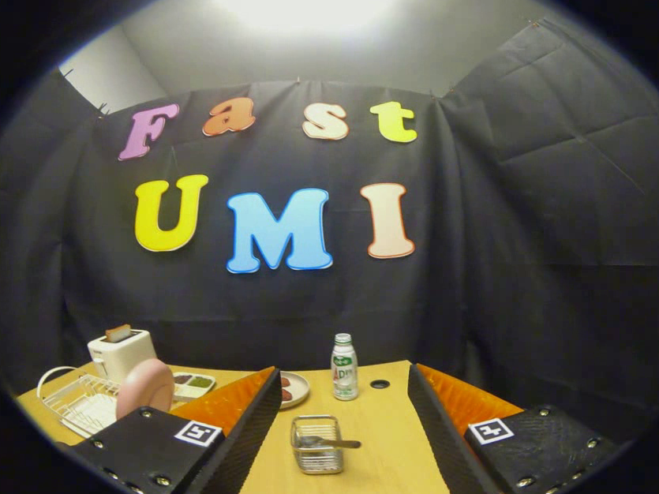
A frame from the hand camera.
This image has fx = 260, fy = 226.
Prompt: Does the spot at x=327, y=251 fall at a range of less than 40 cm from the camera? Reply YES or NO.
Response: NO

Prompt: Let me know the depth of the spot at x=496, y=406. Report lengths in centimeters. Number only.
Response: 7.2

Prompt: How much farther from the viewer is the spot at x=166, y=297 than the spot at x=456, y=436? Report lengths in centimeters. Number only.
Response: 69.5

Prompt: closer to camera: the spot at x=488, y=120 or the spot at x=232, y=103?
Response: spot at x=488, y=120

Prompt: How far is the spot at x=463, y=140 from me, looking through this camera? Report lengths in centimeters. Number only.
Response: 84.0

